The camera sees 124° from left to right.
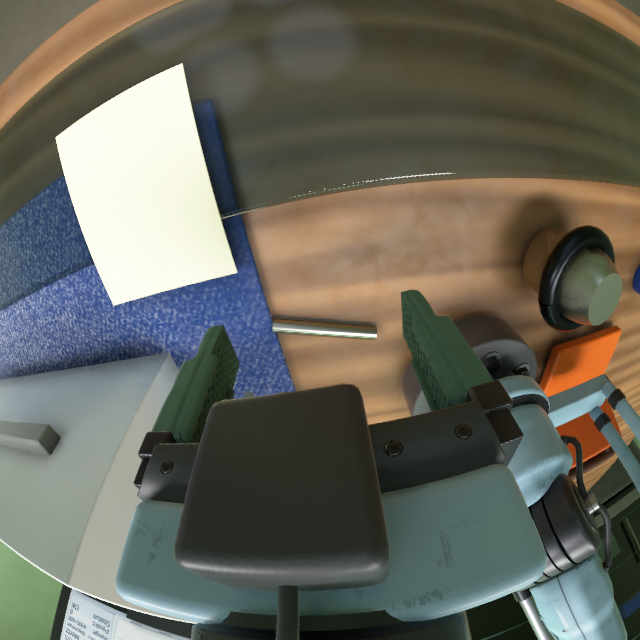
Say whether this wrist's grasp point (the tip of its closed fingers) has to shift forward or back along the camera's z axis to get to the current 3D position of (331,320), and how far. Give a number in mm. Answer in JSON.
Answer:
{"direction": "forward", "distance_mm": 130}

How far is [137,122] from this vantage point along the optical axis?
0.162 m

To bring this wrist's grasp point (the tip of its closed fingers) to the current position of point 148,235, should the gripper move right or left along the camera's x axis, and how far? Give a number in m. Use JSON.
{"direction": "left", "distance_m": 0.141}

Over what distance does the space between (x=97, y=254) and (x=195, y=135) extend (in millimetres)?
144

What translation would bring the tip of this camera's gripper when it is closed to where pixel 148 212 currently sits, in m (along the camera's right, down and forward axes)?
(-0.137, -0.093, 0.044)

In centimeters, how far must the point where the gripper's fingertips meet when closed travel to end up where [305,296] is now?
11.9

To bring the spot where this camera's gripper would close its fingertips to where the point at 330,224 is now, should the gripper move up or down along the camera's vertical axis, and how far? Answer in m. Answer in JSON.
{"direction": "up", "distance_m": 0.085}

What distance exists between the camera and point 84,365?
0.995 feet

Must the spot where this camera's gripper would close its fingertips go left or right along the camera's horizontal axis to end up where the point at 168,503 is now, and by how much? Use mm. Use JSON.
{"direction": "left", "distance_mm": 36}

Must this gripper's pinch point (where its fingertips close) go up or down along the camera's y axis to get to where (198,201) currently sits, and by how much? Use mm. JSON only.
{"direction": "up", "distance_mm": 96}

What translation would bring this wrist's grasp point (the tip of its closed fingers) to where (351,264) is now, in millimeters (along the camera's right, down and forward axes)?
(31, -55, 100)

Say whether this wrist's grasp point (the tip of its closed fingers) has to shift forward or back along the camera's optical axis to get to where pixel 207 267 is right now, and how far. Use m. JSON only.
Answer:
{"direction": "forward", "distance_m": 0.072}

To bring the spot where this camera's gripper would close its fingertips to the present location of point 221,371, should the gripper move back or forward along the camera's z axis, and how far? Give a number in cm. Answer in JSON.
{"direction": "back", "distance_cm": 2.0}

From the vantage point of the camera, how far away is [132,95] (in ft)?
0.490

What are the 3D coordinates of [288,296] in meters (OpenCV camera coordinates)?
(-0.029, -0.022, 0.273)

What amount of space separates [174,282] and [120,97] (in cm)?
17.1

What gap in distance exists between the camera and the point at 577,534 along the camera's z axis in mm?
103

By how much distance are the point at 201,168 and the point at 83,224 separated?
0.429 ft

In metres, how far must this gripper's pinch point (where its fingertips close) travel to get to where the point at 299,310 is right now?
0.125

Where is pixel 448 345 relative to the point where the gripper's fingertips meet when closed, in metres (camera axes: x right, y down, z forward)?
(0.051, 0.004, -0.054)
